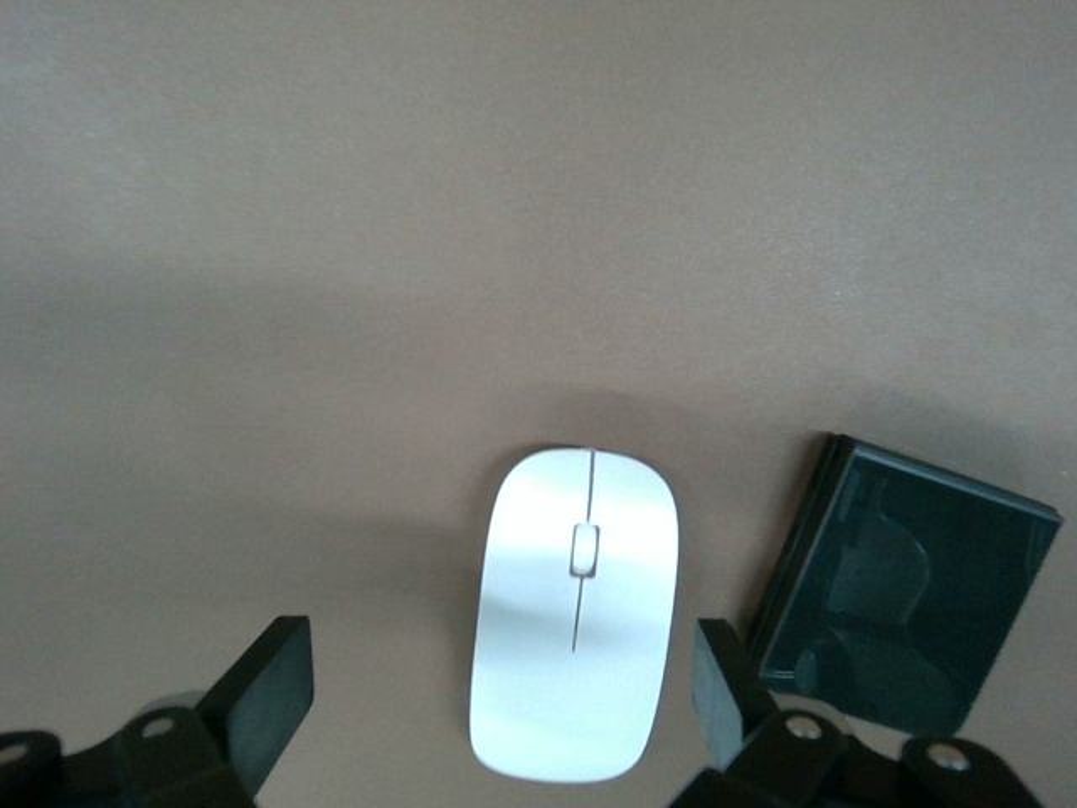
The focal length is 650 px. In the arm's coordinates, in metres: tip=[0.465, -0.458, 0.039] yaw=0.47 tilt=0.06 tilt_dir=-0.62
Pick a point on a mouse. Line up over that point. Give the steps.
Mouse: pixel (578, 588)
Spot straight below the gripper: (505, 622)
Offset right in the image ≈ 0.021 m
Offset up in the image ≈ 0.010 m
Image right, in the arm's axes = (cos(yaw), sin(yaw)) = (cos(0.47), sin(0.47)) = (0.892, 0.453)
Image up, in the arm's axes = (-sin(yaw), cos(yaw)) = (-0.453, 0.892)
Move = offset right × image right + offset up × image up = 0.021 × (0.892, 0.453) + 0.010 × (-0.453, 0.892) = (0.014, 0.018) m
New position = tip + move = (0.465, -0.458) + (0.014, 0.018) = (0.479, -0.440) m
Distance to move = √(0.014² + 0.018²) = 0.023 m
Lined up already (within 0.02 m)? 0.023 ≥ 0.02, so no
